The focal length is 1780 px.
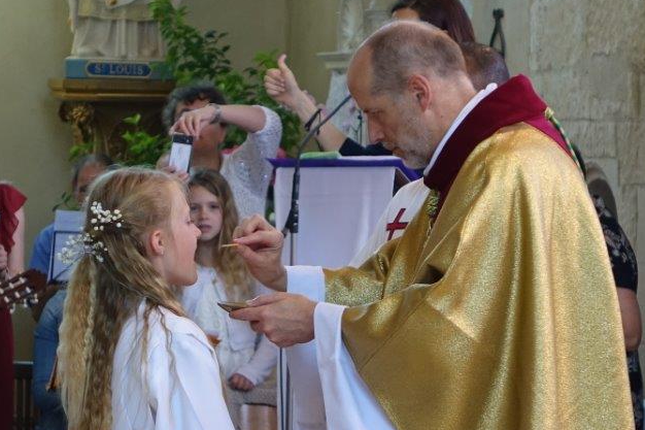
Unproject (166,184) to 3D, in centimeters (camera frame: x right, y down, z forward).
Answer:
(-35, -7, 403)

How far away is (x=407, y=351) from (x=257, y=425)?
2530mm

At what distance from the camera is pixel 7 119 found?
12063mm

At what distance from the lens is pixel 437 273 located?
11.4 feet

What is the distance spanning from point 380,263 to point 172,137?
74.0 inches

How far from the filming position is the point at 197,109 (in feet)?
19.3

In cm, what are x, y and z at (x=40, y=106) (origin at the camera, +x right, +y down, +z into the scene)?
(-192, -74, 1215)

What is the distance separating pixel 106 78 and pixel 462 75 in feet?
26.0

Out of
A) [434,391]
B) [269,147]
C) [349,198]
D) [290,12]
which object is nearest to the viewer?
[434,391]

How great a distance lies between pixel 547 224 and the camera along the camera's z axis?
3416 millimetres

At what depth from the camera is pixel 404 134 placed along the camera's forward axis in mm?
3615

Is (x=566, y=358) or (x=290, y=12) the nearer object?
(x=566, y=358)

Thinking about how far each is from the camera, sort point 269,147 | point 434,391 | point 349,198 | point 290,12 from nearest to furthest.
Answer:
point 434,391
point 349,198
point 269,147
point 290,12

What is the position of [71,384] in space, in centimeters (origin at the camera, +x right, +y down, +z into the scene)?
(-56, 38, 397)

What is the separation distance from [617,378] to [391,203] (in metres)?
1.23

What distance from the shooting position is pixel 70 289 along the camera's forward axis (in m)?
4.05

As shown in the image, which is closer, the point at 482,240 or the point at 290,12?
the point at 482,240

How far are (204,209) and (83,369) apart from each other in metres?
2.01

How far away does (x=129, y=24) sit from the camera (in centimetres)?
1142

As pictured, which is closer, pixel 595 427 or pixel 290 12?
pixel 595 427

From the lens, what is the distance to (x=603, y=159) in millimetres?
6290

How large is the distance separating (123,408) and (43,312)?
2688 mm

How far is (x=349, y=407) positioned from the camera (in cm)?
341
